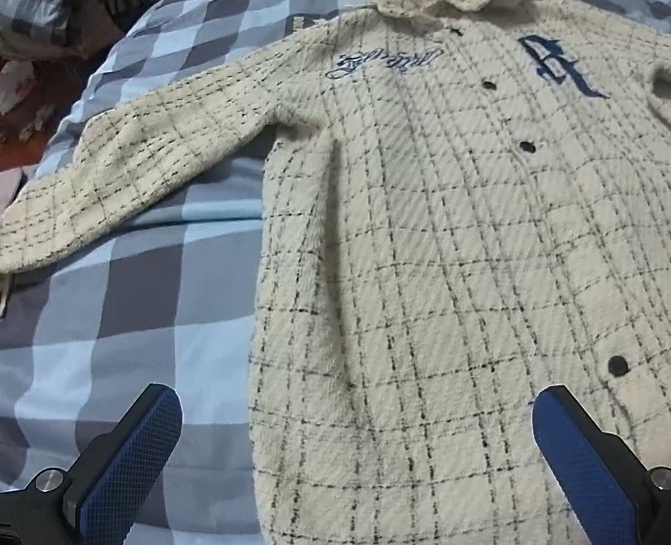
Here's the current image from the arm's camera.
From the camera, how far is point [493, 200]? 30.7 centimeters
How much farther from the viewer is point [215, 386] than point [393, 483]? 6.1 centimeters
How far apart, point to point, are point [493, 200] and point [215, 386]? 24.8 centimeters
